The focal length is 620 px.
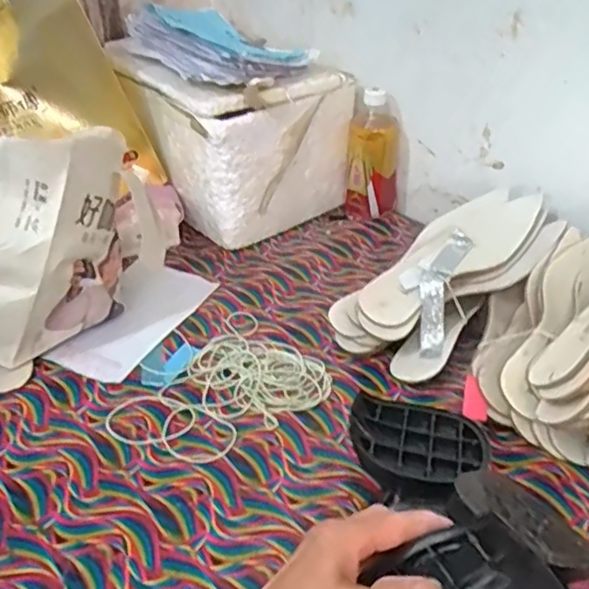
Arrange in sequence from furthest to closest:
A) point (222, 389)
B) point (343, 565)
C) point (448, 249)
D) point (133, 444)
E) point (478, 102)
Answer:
1. point (478, 102)
2. point (448, 249)
3. point (222, 389)
4. point (133, 444)
5. point (343, 565)

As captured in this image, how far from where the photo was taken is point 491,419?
58.8cm

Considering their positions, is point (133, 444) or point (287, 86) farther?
point (287, 86)

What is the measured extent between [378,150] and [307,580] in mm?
674

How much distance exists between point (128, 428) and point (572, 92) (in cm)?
61.8

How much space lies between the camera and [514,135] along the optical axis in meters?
0.786

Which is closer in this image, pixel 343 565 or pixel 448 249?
pixel 343 565

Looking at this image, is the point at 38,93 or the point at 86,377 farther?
the point at 38,93

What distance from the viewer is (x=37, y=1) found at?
86.0 centimetres

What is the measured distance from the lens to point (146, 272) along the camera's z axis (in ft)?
2.580

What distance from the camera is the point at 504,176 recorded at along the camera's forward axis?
0.810 metres

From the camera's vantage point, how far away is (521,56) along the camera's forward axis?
748mm

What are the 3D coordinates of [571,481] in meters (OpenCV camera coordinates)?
(0.246, 0.166, 0.547)

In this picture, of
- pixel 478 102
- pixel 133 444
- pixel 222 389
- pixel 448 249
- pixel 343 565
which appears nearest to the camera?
pixel 343 565

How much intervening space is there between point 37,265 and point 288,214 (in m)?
0.390

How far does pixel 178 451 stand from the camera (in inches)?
22.75

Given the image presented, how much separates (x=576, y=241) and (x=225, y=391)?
424 millimetres

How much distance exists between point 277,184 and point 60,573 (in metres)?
0.555

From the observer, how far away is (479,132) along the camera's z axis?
0.817m

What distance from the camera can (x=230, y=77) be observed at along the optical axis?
0.774 meters

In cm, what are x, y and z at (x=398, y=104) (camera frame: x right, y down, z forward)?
(15.0, -27.5, 89.2)

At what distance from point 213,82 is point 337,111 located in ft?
0.641

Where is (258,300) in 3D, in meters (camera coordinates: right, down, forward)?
(-0.046, 0.007, 0.775)
